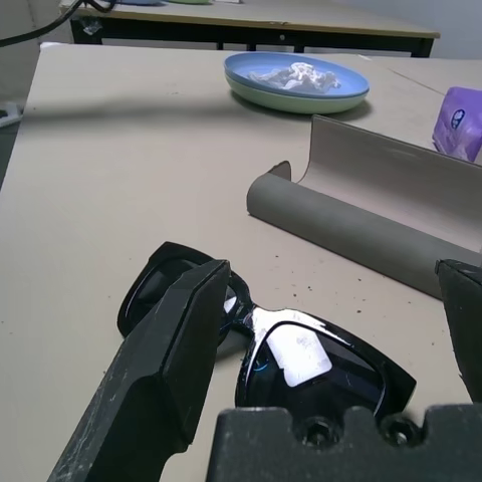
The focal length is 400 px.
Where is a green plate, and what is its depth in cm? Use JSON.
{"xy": [295, 100], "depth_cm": 45.0}
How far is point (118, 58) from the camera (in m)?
0.569
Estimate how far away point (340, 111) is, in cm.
50.3
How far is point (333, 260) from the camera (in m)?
0.247
